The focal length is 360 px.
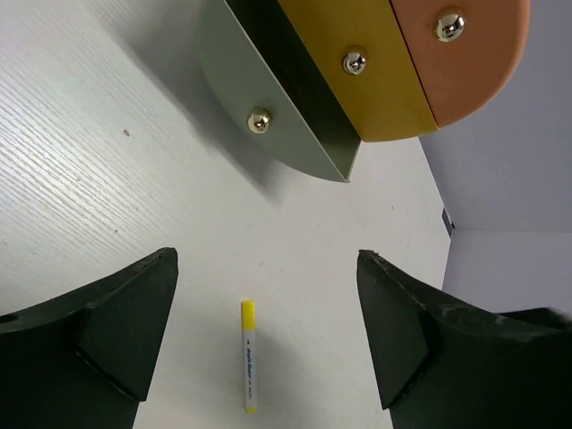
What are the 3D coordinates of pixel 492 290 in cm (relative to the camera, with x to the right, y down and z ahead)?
(53.4, 19.8, 92.0)

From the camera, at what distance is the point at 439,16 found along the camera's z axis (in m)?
0.251

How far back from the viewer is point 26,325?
0.066 m

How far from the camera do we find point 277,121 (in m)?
0.320

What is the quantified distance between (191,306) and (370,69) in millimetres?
268

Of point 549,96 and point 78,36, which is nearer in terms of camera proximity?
point 78,36

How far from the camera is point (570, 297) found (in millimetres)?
823

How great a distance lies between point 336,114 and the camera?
360 mm

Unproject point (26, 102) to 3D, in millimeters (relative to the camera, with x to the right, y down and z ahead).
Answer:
(-173, -75, 231)

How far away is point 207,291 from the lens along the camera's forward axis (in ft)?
1.133

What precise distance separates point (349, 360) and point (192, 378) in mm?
306

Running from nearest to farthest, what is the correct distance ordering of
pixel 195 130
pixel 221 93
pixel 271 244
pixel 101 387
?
1. pixel 101 387
2. pixel 221 93
3. pixel 195 130
4. pixel 271 244

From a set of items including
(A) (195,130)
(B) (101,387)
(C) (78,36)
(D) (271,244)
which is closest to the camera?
(B) (101,387)

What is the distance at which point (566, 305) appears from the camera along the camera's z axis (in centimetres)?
81.8

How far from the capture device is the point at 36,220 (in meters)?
0.234

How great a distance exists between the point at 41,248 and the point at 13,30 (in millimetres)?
144

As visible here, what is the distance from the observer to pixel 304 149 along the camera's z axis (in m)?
0.341

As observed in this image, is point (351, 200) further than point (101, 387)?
Yes

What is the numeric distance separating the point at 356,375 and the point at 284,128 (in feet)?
1.446

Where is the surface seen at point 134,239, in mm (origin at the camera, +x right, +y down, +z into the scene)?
(-125, 21, 289)

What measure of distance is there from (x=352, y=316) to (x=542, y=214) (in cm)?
64.5

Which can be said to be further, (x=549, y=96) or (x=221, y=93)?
(x=549, y=96)

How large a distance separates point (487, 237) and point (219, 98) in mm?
959
